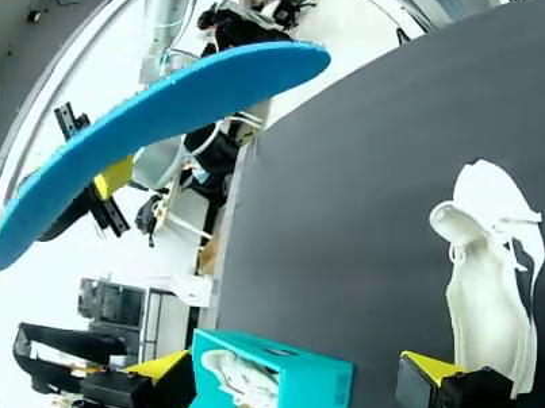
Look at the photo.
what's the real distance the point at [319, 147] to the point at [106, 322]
2.448 meters
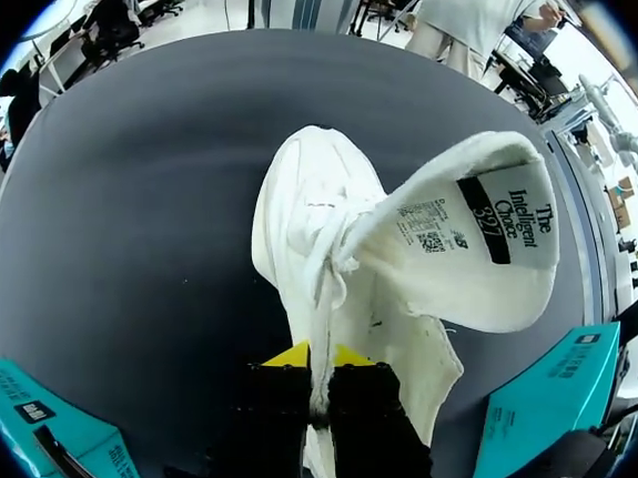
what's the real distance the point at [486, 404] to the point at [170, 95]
0.589 meters
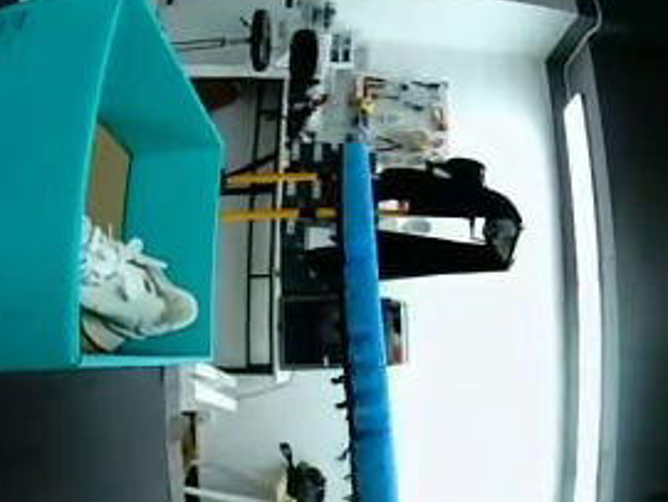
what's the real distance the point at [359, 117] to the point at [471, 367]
1.763 meters
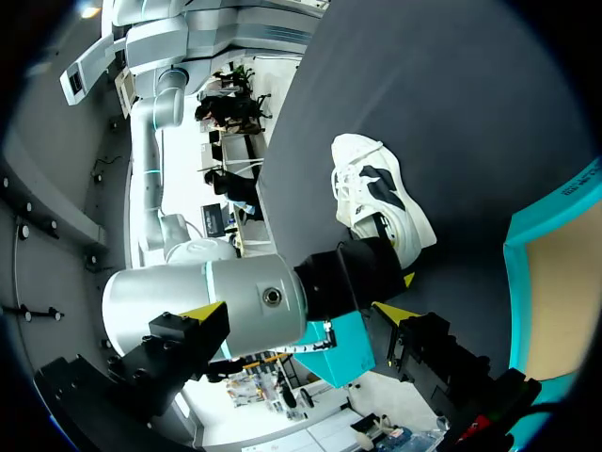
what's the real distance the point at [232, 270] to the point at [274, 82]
3.323 meters
